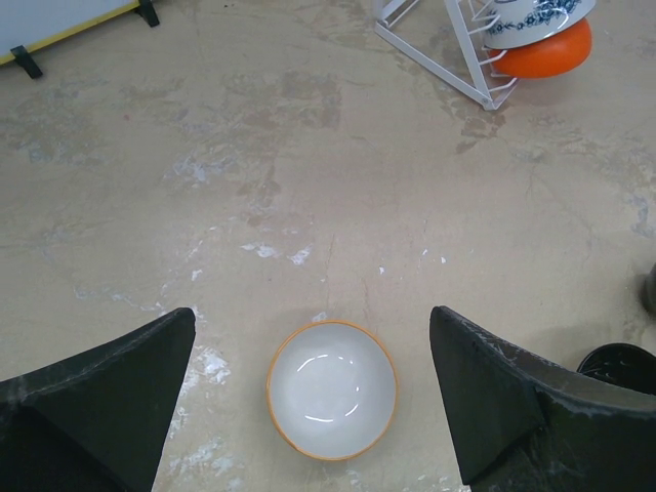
1. Counting pixel columns from the left edge, does the orange bowl at column 559, row 53 come after the middle column?
yes
2. Imagine arms parked at each side of the frame. Which arm, left or right, would need to stretch less to reach the blue-and-white bowl at column 527, row 21?
right
